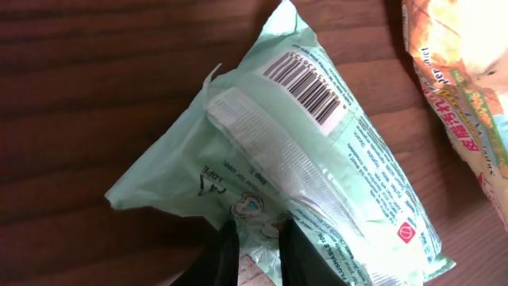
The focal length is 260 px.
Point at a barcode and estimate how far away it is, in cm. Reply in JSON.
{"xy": [291, 71], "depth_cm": 7.7}
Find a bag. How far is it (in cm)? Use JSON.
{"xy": [456, 40], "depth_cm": 10.0}
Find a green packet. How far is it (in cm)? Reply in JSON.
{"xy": [272, 154], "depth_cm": 7.1}
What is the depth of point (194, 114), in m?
0.074
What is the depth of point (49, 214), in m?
0.076
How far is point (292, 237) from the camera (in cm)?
8.0
